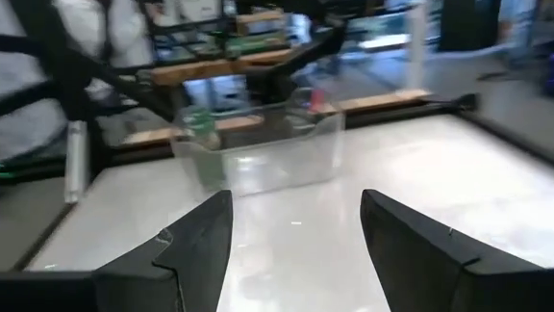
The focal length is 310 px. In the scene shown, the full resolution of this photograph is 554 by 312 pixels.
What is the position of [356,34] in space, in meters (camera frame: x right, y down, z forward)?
(1.026, -1.577, 4.054)

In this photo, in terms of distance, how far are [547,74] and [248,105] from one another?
3.277m

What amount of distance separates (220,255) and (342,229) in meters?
0.323

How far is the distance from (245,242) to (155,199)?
0.641ft

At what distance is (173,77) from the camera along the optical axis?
1573 mm

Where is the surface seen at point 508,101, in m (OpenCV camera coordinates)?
(2.014, -0.474, 2.719)

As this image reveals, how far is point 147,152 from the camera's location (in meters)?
0.641

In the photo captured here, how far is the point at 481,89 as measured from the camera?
306.1 cm

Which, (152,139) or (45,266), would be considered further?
(152,139)

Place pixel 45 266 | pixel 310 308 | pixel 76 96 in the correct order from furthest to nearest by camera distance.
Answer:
1. pixel 76 96
2. pixel 45 266
3. pixel 310 308

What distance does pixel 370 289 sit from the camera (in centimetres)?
31.0

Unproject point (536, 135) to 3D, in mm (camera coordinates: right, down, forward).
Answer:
(1790, -143, 2157)

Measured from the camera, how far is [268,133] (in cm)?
61.2

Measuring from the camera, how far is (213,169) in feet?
1.508

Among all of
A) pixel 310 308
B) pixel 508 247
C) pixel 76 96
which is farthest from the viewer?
pixel 76 96

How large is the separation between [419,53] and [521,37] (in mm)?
1249

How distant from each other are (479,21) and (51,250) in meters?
4.431

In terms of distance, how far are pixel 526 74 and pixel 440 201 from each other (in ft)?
12.222

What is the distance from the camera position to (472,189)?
16.84 inches

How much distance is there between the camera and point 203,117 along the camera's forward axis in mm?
485

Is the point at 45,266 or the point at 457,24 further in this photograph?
the point at 457,24

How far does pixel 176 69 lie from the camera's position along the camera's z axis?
5.138ft

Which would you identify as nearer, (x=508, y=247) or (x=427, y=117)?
(x=508, y=247)
